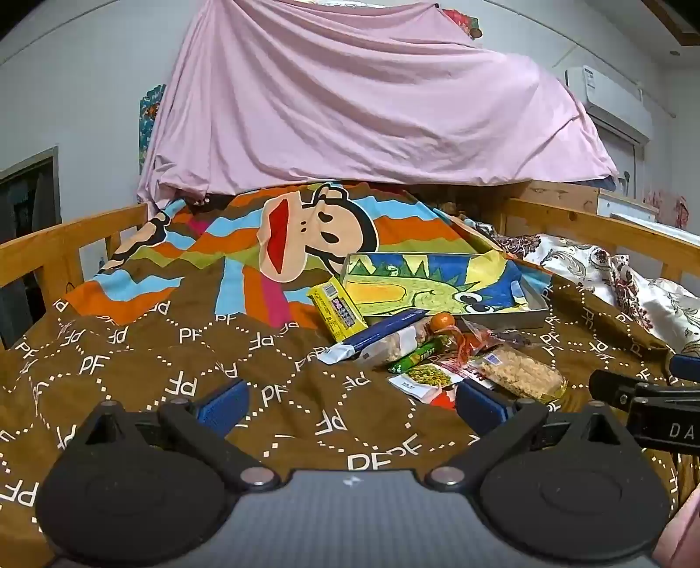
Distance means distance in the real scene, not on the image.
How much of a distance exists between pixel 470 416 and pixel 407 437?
161 millimetres

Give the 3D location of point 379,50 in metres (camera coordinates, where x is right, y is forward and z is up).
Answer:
(0.079, 0.795, 0.804)

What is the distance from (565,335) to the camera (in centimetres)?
43.7

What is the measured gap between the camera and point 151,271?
48.5cm

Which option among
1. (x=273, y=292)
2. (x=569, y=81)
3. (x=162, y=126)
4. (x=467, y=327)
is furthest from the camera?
(x=569, y=81)

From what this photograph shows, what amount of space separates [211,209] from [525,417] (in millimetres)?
998

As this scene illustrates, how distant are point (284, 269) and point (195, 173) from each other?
492 millimetres

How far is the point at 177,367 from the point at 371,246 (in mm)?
540

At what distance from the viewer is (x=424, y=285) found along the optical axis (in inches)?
24.72

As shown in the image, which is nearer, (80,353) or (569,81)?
(80,353)

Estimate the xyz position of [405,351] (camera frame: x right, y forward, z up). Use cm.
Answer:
(6.2, 38.8, -5.8)

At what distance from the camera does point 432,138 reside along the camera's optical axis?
82.7 centimetres

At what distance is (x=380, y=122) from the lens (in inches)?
33.12

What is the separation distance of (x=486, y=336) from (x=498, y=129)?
0.747m

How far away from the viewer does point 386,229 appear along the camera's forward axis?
0.770 metres

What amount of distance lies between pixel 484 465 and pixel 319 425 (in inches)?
8.89

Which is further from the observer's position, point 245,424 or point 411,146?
point 411,146

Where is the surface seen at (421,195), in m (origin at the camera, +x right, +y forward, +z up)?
(0.207, 0.939, 0.332)

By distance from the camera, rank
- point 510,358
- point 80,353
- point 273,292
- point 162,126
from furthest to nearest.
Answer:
point 162,126 > point 273,292 > point 510,358 > point 80,353

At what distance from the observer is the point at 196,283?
460 millimetres

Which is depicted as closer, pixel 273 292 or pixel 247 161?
pixel 273 292

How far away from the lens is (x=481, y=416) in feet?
0.365

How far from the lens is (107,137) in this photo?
2.967 feet
